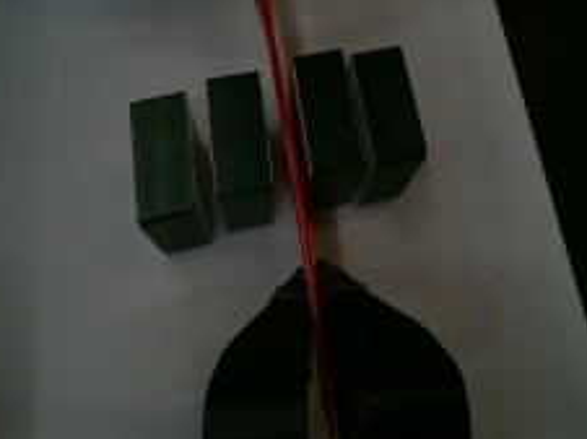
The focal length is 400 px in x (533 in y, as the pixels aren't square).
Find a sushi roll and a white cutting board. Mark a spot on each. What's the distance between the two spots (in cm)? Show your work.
Sushi roll: at (177, 172), depth ~ 11.8 cm
White cutting board: at (94, 27), depth ~ 16.7 cm
Gap in the image plane ~ 7.0 cm
Depth gap = 16.7 - 11.8 = 4.9 cm
Total distance = sqrt(gap in the image plane**2 + depth gap**2) = sqrt(7.0**2 + 4.9**2) = 8.5 cm
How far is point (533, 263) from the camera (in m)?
0.145
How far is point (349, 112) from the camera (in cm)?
12.3
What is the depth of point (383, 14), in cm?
16.9
